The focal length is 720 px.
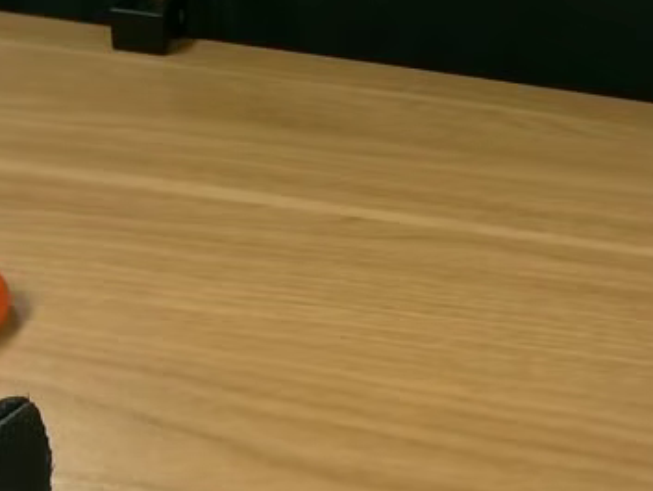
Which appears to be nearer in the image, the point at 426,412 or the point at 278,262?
the point at 426,412

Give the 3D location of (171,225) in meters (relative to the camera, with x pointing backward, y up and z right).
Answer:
(-0.400, 0.012, -0.083)

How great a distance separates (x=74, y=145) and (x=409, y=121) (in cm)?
22.8

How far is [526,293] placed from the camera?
0.371 m

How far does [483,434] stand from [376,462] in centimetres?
4.7

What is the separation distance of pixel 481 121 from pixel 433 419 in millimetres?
292

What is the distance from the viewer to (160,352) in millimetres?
323

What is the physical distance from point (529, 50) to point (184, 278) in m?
0.455

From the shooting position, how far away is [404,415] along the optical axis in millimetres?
303

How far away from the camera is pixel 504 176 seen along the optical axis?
0.468 meters

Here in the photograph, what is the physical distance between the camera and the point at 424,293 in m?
0.367

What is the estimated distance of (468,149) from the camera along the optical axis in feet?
1.627

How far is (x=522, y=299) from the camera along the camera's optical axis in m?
0.368

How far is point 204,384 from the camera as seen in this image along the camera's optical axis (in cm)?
31.1

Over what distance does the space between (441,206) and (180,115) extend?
0.195m

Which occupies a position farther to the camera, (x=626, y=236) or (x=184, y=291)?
(x=626, y=236)

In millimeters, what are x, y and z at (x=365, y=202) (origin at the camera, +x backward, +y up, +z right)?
(-430, 26, 24)

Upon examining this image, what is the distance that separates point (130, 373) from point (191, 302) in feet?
0.161

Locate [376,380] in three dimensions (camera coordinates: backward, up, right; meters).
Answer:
(-0.317, -0.058, 0.022)

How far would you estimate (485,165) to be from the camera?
0.478m

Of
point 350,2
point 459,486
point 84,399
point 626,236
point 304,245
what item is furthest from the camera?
point 350,2

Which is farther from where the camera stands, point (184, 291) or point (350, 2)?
point (350, 2)

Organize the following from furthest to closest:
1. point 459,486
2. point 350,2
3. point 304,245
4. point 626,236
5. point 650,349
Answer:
point 350,2, point 626,236, point 304,245, point 650,349, point 459,486
